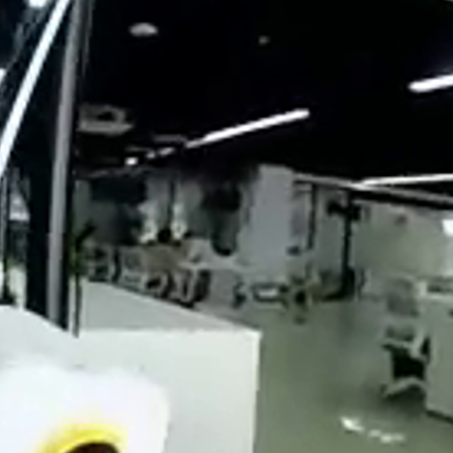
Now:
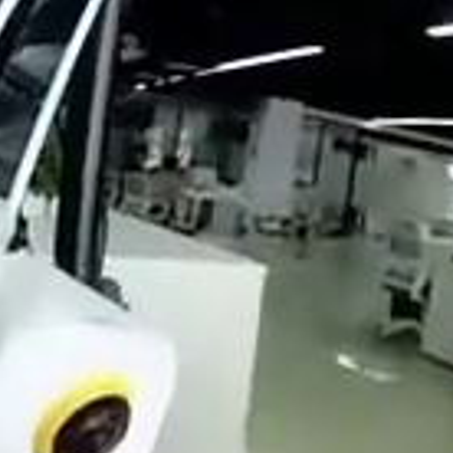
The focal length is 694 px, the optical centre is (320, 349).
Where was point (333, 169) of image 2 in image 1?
[327, 232]
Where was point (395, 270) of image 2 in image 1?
[394, 330]
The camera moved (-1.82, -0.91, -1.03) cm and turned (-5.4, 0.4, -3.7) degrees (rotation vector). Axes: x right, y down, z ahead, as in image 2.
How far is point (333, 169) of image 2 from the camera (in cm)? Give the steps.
Same point in image 1: (327, 232)
Lens distortion: too large to triangulate
Depth ~ 510.6 cm
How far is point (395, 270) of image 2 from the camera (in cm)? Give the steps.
Same point in image 1: (394, 330)
Lens distortion: small
Corrected for the turn = (394, 330) rotated by (5.4, -0.4, 3.7) degrees = (393, 269)
Shift in x = 393 - 395 = -2 px, too small to triangulate
Depth ~ 460.7 cm
